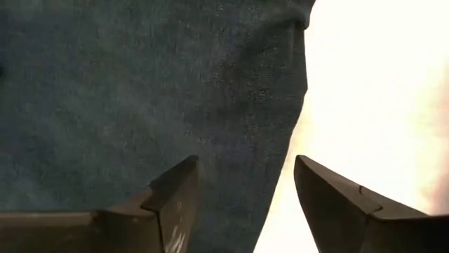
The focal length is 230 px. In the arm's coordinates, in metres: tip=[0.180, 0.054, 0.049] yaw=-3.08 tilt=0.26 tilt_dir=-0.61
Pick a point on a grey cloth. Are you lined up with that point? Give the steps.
Grey cloth: pixel (145, 83)
Where the gripper would land: (253, 145)
Gap right in the picture ≈ -0.075 m
Gap up in the picture ≈ 0.039 m
Picture right, in the arm's axes = (cos(yaw), sin(yaw)) = (cos(-3.08), sin(-3.08)) = (-0.998, -0.062)
Picture up, in the arm's axes = (-sin(yaw), cos(yaw)) = (0.062, -0.998)
Move = gap right × picture right + gap up × picture up = -0.075 × (-0.998, -0.062) + 0.039 × (0.062, -0.998) = (0.077, -0.034) m
Target = tip + move = (0.180, 0.054) + (0.077, -0.034) = (0.257, 0.020) m
Length of the move = √(0.077² + (-0.034)²) = 0.084 m
Lined up (within 0.02 m)? 0.084 ≥ 0.02, so no
